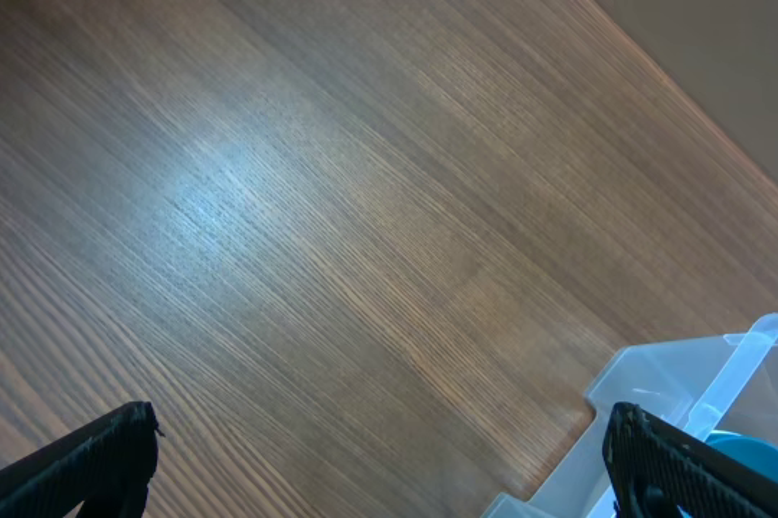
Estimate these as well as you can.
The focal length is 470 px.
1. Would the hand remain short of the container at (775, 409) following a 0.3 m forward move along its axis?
No.
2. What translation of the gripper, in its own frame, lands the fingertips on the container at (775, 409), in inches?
Right: 10.9 in, down: 6.6 in and forward: 7.0 in.
